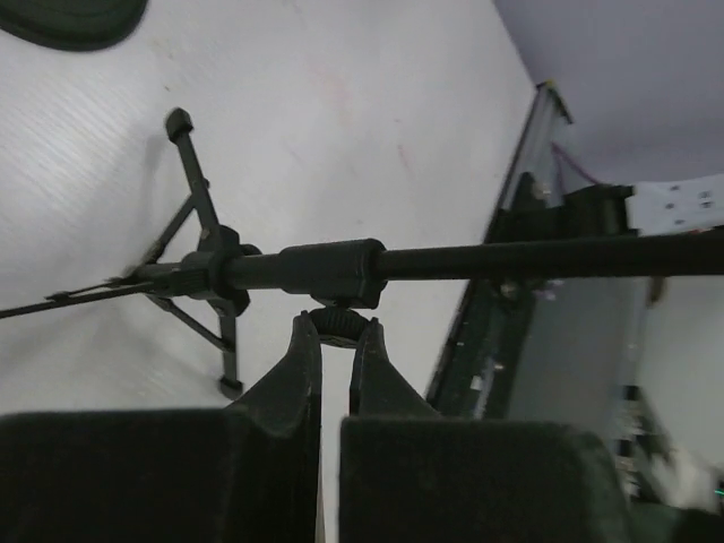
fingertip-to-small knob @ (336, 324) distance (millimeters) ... 13
